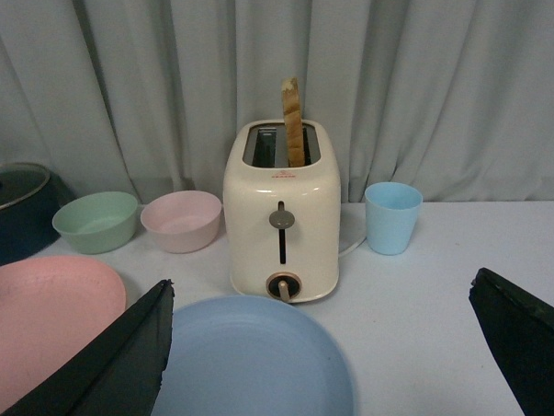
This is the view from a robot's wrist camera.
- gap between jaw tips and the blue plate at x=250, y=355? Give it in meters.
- Approximately 0.302 meters.
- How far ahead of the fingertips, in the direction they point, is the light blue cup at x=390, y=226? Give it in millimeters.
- Approximately 320 millimeters.
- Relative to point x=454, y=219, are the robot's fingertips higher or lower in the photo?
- Lower.
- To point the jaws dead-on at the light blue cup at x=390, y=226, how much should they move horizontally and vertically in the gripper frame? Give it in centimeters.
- 13.8 centimeters to the right / 20.0 centimeters down.
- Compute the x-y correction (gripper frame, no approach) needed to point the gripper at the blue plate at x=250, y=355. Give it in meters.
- 0.037 meters to the left / 0.251 meters down.
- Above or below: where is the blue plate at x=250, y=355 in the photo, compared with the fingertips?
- Below.
